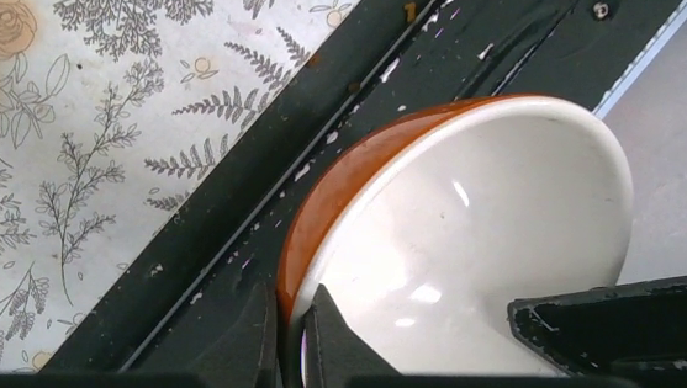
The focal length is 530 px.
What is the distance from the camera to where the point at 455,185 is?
0.575ft

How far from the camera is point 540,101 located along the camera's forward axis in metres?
0.128

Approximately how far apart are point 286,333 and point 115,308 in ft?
0.631

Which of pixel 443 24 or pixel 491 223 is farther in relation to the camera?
pixel 443 24

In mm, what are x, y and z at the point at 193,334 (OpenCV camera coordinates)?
(-83, 78, 284)

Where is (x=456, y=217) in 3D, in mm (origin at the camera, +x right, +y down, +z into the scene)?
(38, 8, 181)

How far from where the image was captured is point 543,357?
0.614 feet

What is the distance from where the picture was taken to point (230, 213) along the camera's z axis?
282 millimetres

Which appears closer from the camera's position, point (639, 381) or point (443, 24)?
point (639, 381)

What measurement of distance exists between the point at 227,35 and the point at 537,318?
0.630 ft

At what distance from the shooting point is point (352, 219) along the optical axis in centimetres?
11.5

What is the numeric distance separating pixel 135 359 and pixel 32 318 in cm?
5.7

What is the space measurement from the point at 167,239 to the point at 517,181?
0.182 metres

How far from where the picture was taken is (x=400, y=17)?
0.296 meters

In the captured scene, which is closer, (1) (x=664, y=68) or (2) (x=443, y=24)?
(2) (x=443, y=24)

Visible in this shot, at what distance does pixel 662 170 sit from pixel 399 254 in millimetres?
277

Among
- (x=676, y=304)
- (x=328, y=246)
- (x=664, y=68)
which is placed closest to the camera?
(x=328, y=246)

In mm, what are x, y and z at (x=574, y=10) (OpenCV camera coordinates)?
(135, -107, 326)

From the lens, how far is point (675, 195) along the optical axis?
0.381m

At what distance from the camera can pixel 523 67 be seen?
0.321 metres

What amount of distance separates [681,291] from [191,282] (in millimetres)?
220

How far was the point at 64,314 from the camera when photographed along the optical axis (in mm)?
260

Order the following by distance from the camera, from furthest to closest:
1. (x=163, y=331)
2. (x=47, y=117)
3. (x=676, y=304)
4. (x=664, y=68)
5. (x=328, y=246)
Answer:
(x=664, y=68)
(x=163, y=331)
(x=47, y=117)
(x=676, y=304)
(x=328, y=246)
